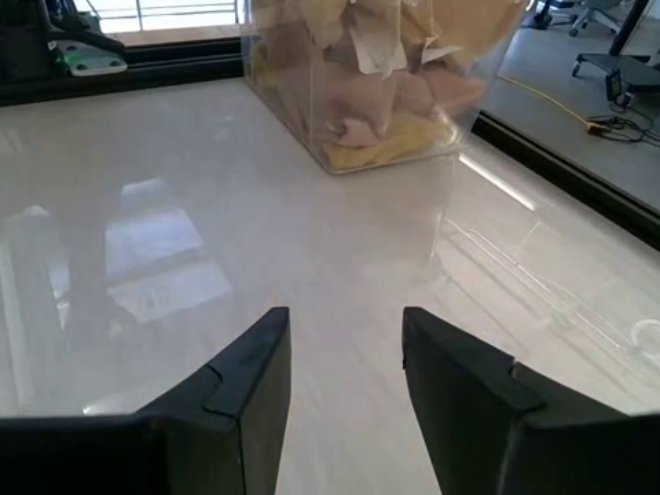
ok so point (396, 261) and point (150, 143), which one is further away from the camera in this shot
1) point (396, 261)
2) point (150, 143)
2

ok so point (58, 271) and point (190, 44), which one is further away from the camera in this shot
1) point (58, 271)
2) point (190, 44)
2

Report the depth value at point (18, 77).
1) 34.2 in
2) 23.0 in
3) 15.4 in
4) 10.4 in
3

